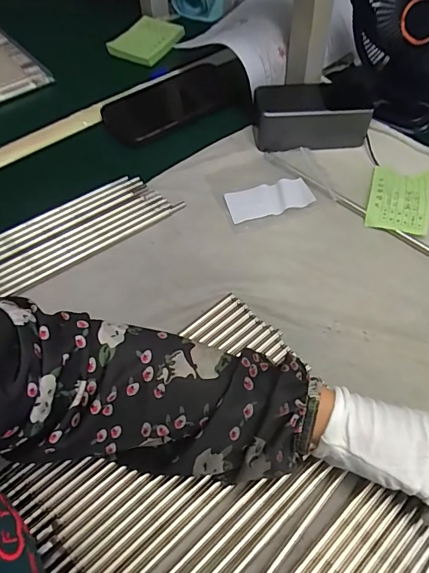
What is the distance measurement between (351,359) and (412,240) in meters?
0.160

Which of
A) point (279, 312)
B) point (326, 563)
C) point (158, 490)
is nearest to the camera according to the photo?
point (326, 563)

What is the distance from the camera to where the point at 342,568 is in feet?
0.828

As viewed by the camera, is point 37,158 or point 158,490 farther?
point 37,158

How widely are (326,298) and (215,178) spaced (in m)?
0.191

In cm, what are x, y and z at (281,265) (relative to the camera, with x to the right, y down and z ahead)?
(6.6, -2.0, 41.2)

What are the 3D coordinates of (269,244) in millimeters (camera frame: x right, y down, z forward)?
(57, -41, 429)

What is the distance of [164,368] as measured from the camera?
0.263 metres

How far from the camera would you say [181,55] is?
59.2cm

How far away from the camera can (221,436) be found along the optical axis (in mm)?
258

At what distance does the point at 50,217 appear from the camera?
1.469ft

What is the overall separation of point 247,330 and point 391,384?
133 mm

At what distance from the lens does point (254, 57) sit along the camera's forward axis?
50.9 cm

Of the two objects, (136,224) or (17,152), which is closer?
(136,224)

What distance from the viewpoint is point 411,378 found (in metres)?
0.337

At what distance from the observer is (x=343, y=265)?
0.409 m

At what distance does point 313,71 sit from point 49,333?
44.3cm

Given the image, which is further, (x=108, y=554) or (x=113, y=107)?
(x=113, y=107)

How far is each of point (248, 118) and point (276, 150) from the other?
59mm

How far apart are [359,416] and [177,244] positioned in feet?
0.848

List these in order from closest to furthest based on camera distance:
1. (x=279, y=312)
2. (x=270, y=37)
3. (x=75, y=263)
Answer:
(x=279, y=312) → (x=75, y=263) → (x=270, y=37)

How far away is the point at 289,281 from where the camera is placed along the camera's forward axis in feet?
1.307

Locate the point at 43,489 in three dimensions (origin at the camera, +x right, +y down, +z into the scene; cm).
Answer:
(-12.2, 14.5, 29.5)
